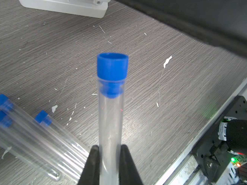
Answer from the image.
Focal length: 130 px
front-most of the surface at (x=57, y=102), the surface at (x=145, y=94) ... The surface at (x=57, y=102).
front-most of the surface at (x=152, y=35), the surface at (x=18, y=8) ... The surface at (x=18, y=8).
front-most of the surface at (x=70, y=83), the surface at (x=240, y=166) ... The surface at (x=70, y=83).
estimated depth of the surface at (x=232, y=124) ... 11.3 inches.
